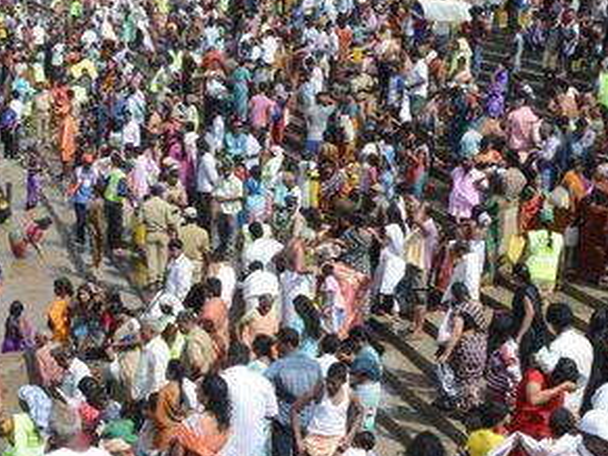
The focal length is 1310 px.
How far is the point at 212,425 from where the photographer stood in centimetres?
765

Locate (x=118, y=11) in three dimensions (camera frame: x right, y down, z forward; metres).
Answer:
(-4.87, -5.67, 34.06)

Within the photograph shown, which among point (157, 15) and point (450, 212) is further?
point (157, 15)

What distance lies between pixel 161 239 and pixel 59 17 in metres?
28.3

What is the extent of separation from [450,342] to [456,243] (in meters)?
1.94

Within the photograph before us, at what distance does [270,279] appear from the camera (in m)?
11.5

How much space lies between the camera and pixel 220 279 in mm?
11548

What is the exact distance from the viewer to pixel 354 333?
31.9ft

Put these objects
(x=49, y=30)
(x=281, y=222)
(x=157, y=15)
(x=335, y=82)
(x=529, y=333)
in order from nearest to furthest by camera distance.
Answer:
(x=529, y=333)
(x=281, y=222)
(x=335, y=82)
(x=157, y=15)
(x=49, y=30)

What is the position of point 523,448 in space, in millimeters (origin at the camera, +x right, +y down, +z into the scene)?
(1236, 1246, 7461)

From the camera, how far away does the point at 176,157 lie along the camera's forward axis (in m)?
17.1

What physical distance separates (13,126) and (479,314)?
16.6 metres

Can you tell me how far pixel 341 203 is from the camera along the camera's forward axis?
48.5 ft

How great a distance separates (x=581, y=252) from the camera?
13.0 m

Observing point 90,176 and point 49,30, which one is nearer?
point 90,176

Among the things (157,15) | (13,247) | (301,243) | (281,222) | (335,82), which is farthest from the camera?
(157,15)

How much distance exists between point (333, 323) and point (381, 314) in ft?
4.43

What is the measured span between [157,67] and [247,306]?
17.3 m

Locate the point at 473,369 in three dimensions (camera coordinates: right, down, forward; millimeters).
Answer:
(1269, 1062, 9919)

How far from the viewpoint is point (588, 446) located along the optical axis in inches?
245

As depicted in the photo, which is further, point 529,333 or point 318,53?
point 318,53

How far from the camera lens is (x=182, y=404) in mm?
8237

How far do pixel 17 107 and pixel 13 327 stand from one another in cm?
1312
